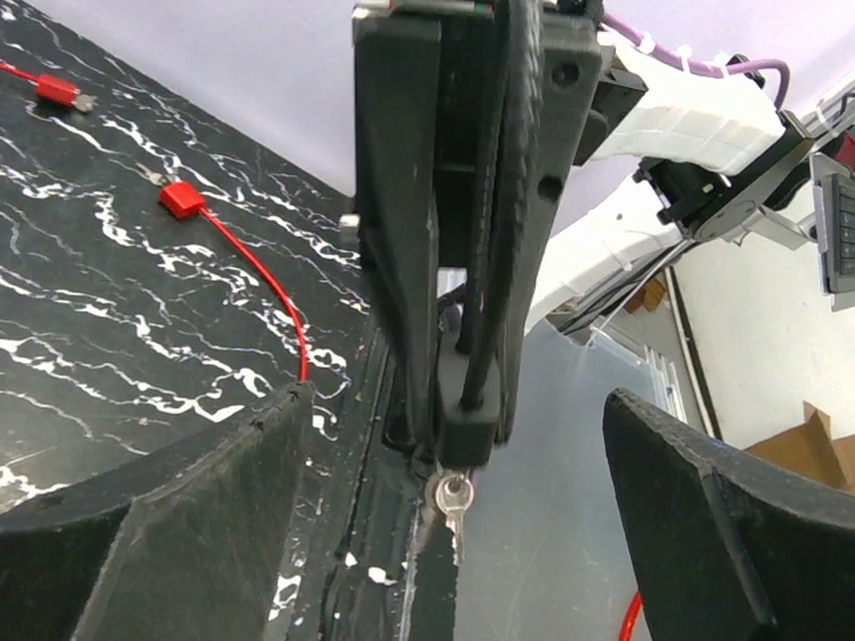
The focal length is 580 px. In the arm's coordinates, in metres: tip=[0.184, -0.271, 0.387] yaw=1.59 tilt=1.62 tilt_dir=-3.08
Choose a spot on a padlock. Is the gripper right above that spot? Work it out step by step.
Padlock: pixel (466, 401)
Where the gripper would land: below the picture
Offset right in the picture ~ 0.011 m
Offset up in the picture ~ 0.008 m
Picture right, in the arm's axes = (cos(yaw), sin(yaw)) = (cos(1.59), sin(1.59)) = (-0.019, 1.000)
Picture up, in the arm's axes = (-sin(yaw), cos(yaw)) = (-1.000, -0.019)
Move = offset right * picture right + offset up * picture up = 0.011 * (-0.019, 1.000) + 0.008 * (-1.000, -0.019) = (-0.008, 0.011) m
New position = tip + move = (0.184, -0.271) + (-0.008, 0.011) = (0.176, -0.260) m
Distance to move = sqrt((-0.008)**2 + 0.011**2) = 0.014 m
Lined up (within 0.02 m)? 0.014 < 0.02, so yes
